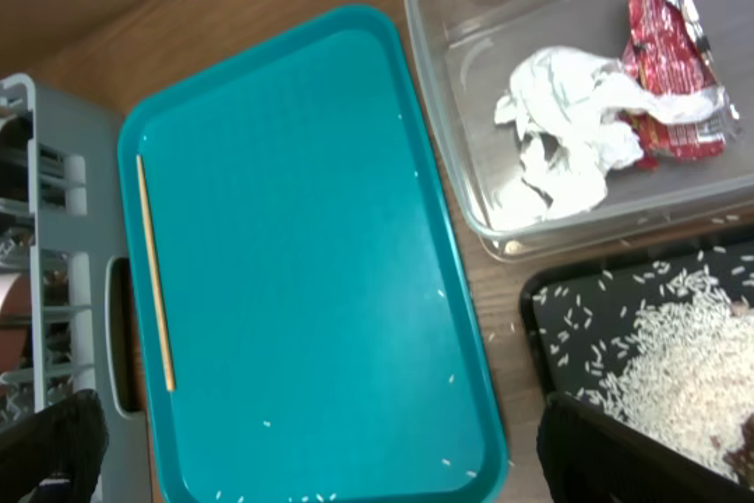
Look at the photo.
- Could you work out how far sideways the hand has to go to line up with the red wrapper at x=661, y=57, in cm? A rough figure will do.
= 21 to the right
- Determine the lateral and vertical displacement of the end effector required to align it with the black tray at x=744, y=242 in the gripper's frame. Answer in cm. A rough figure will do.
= 26 to the right and 4 down
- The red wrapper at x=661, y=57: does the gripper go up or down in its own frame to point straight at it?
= up
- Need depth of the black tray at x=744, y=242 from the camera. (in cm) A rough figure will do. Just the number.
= 28
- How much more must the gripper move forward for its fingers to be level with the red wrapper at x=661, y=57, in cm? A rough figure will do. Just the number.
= 23
